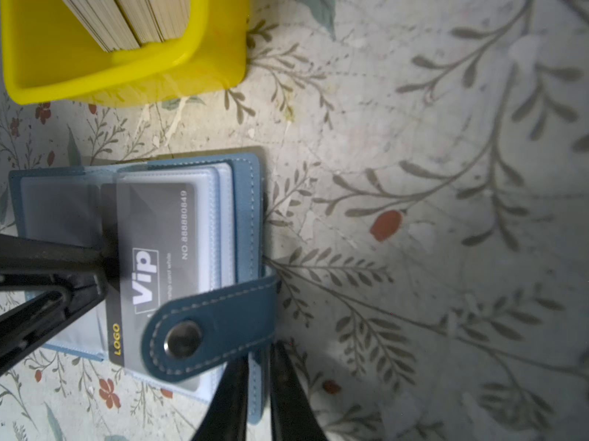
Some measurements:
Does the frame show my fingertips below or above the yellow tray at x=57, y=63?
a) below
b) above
a
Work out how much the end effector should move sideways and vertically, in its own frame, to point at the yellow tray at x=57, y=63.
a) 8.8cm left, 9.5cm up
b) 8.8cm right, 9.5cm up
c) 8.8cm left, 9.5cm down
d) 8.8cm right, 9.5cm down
a
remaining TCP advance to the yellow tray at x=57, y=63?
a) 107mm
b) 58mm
b
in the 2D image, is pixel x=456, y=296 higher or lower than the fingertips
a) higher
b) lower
a
